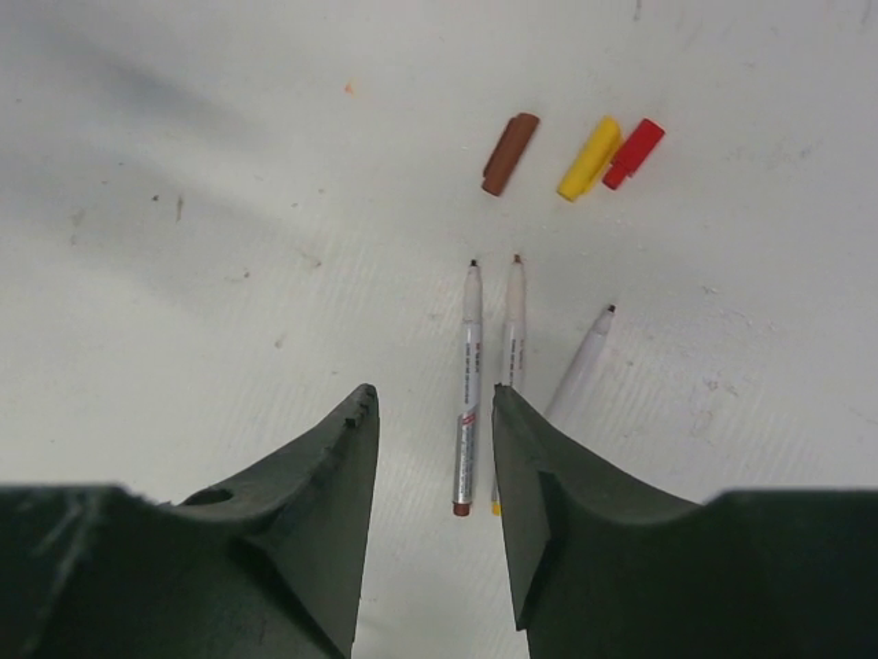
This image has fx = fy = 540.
To be level with the pen at (468, 422), the gripper must still advance 6.0 centimetres.
The along-axis distance from the fingertips to the red cap at (648, 133) works out to 15.0 centimetres.
In the photo, the pen at (468, 422) is found to the right of the gripper.
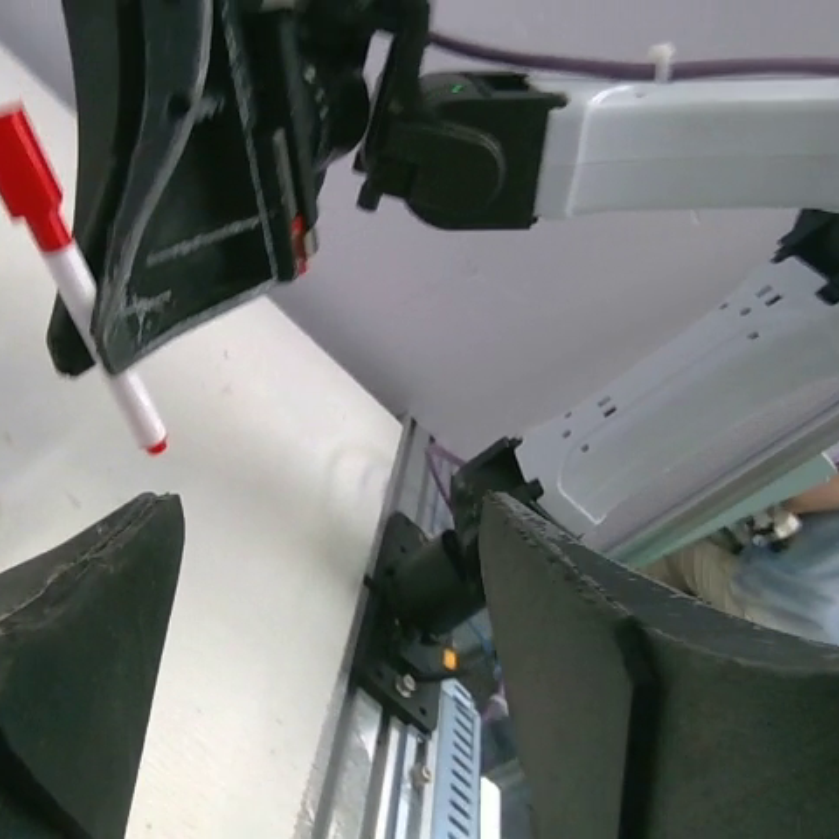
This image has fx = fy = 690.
To be level with the pen, the gripper must still advance 7.0 centimetres.
In the photo, the pen is found to the left of the gripper.
